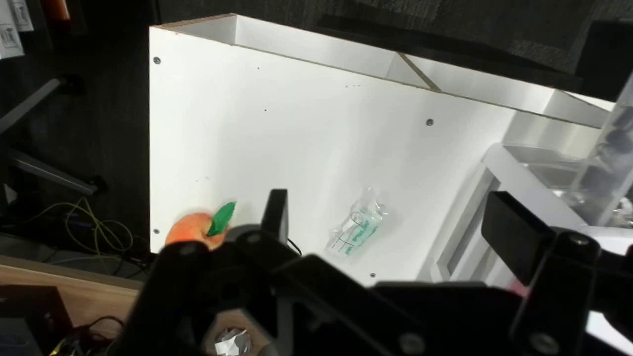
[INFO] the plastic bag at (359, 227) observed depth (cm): 44.7
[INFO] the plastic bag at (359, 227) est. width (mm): 38
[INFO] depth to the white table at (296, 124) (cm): 39.4
